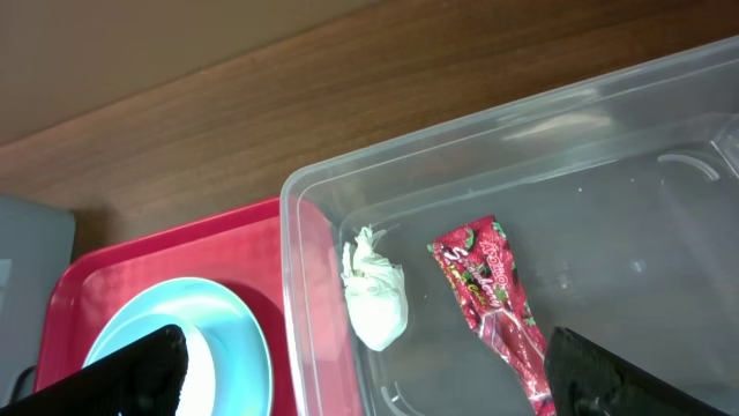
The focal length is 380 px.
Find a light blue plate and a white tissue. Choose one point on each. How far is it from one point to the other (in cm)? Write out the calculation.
Light blue plate: pixel (188, 302), depth ~ 33.6 cm
White tissue: pixel (373, 277), depth ~ 27.4 cm
Gap in the image plane ~ 16.9 cm
Depth gap = 33.6 - 27.4 = 6.2 cm
Distance = sqrt(gap in the image plane**2 + depth gap**2) = sqrt(16.9**2 + 6.2**2) = 18.0 cm
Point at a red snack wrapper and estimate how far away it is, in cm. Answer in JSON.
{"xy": [470, 252], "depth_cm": 28.1}
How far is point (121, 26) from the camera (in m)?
0.39
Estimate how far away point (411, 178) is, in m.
0.28
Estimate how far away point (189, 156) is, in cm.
41.3
